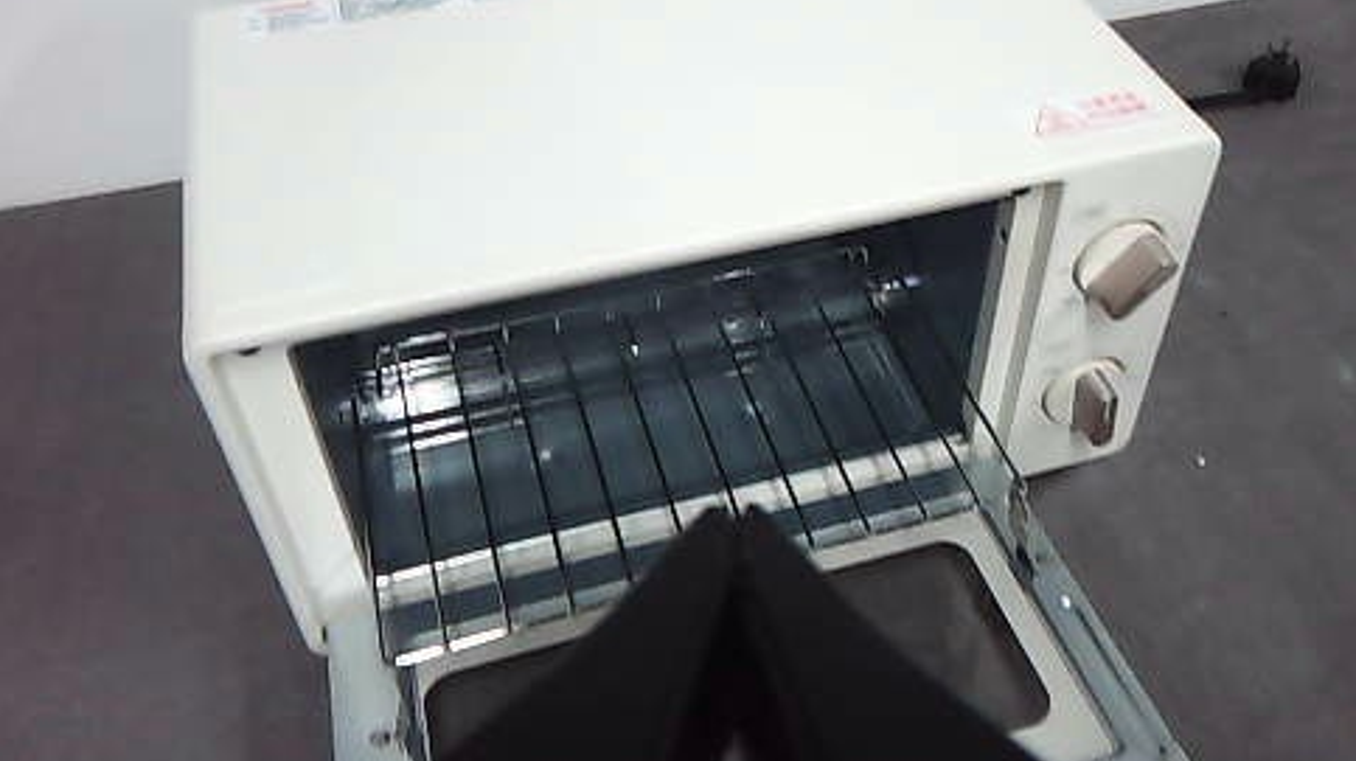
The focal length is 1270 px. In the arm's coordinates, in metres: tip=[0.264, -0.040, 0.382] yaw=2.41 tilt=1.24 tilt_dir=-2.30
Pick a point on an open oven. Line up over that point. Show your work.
Open oven: at (658, 91)
Spot straight below the gripper: below the image
Gap right in the image ≈ -0.031 m
Gap up in the image ≈ 0.341 m
Image right, in the arm's axes = (cos(yaw), sin(yaw)) = (cos(2.41), sin(2.41)) = (-0.744, 0.668)
Image up, in the arm's axes = (-sin(yaw), cos(yaw)) = (-0.668, -0.744)
Move = gap right × image right + gap up × image up = -0.031 × (-0.744, 0.668) + 0.341 × (-0.668, -0.744) = (-0.205, -0.274) m
Target = tip + move = (0.264, -0.040) + (-0.205, -0.274) = (0.059, -0.314) m
Distance to move = √((-0.205)² + (-0.274)²) = 0.342 m
Lined up to begin with (within 0.02 m)? 0.342 ≥ 0.02, so no
